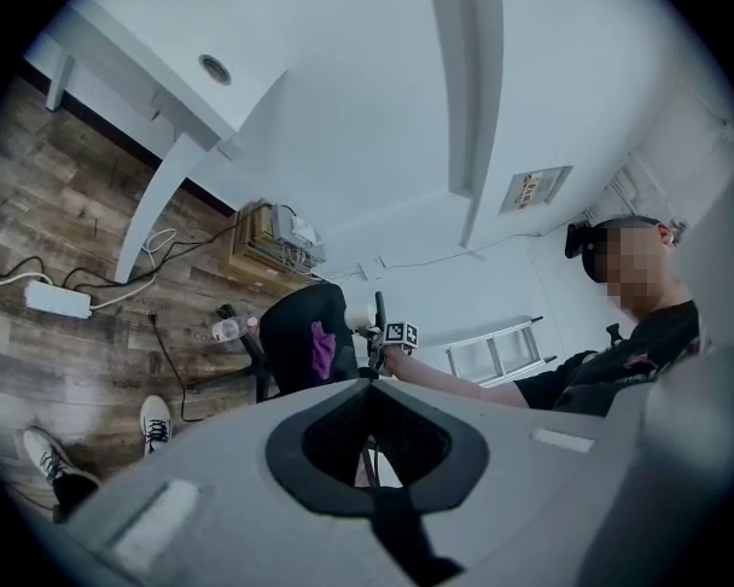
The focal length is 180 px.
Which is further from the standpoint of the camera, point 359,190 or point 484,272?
point 484,272

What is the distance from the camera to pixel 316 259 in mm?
1069

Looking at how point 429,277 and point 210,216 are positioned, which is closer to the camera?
point 210,216

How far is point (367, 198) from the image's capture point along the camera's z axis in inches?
39.76

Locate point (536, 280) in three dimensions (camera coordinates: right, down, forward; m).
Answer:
(1.609, -0.115, 1.368)

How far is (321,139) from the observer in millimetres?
634

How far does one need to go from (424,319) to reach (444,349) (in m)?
0.313

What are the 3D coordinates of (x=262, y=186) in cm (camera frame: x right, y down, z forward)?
(-52.8, -54.0, 77.1)

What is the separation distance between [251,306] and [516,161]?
1666 mm

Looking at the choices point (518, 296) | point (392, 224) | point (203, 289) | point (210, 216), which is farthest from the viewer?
point (518, 296)

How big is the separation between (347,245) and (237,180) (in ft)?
2.735

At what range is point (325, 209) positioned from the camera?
3.359 ft

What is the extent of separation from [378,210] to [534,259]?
1605 mm

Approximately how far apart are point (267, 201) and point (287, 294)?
0.625m

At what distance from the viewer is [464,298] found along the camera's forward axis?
59.78 inches

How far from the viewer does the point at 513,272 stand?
4.744ft

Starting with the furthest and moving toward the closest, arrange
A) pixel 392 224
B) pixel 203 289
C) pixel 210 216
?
pixel 392 224
pixel 210 216
pixel 203 289

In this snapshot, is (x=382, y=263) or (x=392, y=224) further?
(x=382, y=263)

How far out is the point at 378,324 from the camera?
0.871 metres

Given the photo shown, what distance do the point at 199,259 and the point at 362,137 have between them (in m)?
0.939

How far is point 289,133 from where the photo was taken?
56.9 cm

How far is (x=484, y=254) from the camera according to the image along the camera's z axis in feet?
5.065

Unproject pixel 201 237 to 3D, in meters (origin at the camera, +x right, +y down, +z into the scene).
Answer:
(-0.821, -0.276, 0.697)
